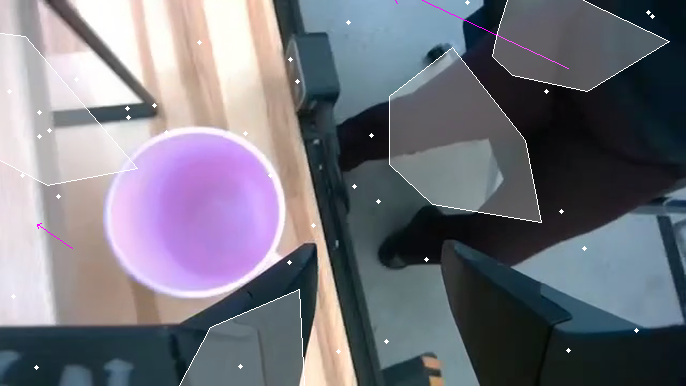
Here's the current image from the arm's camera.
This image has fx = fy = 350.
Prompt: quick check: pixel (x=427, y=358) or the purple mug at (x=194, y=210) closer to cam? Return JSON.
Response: {"value": "purple mug at (x=194, y=210)"}

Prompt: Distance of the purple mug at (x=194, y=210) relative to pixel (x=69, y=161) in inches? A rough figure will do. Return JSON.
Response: {"value_in": 4}

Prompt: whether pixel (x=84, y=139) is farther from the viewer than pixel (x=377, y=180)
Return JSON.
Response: {"value": false}

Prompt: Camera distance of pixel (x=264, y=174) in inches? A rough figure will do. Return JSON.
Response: {"value_in": 8}

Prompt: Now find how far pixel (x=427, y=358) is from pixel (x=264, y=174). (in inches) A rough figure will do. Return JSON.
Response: {"value_in": 46}

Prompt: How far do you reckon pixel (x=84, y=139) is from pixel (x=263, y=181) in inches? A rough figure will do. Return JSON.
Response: {"value_in": 6}

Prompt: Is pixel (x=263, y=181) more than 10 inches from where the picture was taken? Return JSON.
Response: {"value": false}

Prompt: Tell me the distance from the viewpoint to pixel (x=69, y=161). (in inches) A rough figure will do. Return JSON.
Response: {"value_in": 10}

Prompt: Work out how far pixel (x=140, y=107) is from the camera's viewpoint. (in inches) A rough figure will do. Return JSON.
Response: {"value_in": 10}

